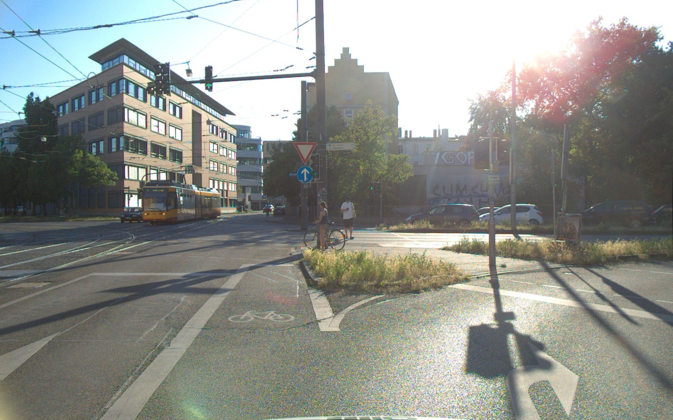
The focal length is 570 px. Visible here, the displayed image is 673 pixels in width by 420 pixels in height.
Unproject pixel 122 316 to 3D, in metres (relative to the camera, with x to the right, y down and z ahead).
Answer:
(-2.85, 1.36, 7.34)

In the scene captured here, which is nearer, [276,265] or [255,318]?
[255,318]

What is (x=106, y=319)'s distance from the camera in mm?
7169

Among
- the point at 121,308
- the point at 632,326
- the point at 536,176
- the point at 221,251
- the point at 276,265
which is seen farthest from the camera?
the point at 536,176

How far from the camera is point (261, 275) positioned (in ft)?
39.0

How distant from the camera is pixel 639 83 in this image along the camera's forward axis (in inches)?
2015

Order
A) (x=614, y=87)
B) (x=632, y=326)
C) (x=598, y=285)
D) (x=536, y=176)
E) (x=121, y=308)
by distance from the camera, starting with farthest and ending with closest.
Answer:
1. (x=614, y=87)
2. (x=536, y=176)
3. (x=598, y=285)
4. (x=121, y=308)
5. (x=632, y=326)

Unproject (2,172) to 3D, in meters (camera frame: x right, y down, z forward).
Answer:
(-45.30, -4.42, 75.46)

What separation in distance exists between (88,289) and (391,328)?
18.5ft

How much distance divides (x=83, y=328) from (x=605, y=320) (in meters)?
6.50

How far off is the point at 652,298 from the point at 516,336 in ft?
14.0

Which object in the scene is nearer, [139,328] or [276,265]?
[139,328]

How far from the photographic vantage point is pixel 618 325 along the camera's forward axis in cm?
710

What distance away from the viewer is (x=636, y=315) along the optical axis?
791 centimetres

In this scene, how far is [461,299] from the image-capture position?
9059 millimetres

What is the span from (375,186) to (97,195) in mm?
49394

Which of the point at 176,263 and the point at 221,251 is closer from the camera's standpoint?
the point at 176,263

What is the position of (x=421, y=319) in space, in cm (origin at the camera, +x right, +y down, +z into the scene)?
(101, 138, 726)

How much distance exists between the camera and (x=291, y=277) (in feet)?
38.0

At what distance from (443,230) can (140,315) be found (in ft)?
72.1

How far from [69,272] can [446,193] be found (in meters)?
45.7

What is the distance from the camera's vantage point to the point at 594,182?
56564mm

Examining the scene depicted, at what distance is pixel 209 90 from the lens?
2082cm
